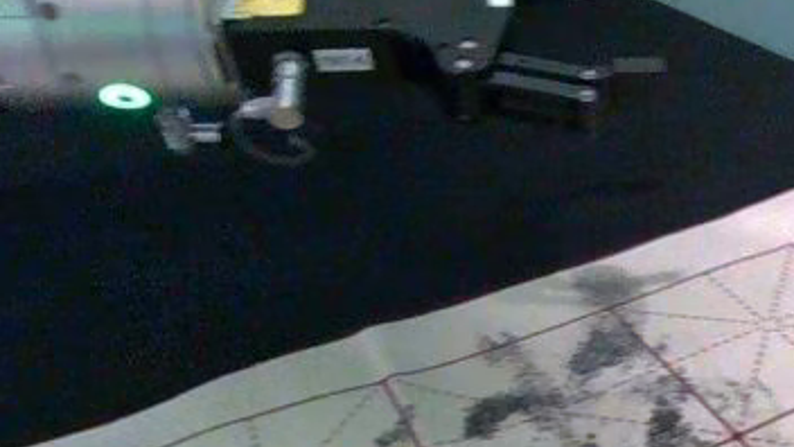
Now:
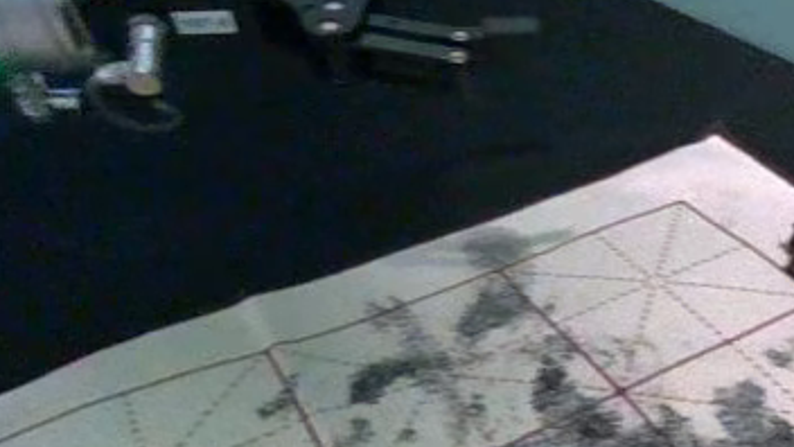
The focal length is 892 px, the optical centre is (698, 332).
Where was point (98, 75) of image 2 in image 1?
[242, 110]
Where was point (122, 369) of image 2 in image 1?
[247, 394]
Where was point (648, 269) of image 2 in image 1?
[761, 312]
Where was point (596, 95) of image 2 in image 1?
[704, 137]
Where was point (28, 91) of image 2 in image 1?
[174, 124]
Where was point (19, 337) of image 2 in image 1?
[152, 360]
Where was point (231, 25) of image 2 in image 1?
[367, 63]
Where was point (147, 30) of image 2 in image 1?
[291, 67]
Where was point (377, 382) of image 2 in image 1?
[492, 417]
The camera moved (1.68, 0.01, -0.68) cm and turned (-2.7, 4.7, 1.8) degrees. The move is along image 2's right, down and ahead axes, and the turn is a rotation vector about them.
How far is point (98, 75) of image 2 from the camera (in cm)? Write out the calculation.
In image 1: (242, 110)
Lens distortion: too large to triangulate
Estimated depth ≈ 28.0 cm
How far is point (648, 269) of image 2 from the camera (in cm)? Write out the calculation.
In image 1: (761, 312)
Lens distortion: small
Corrected for the turn = (761, 312) rotated by (2.7, -4.7, -1.8) degrees = (686, 269)
Parallax in x = 686 - 648 = 38 px
Pixels from centre = 686 - 698 = -12 px
Depth = (focal length * move right - pixels from centre * move ahead) / parallax = (892 * 1.68 - (-12) * (-0.68)) / 38 = (1498.56 - 8.16) / 38 = 1490.4 / 38 = 39.2 cm
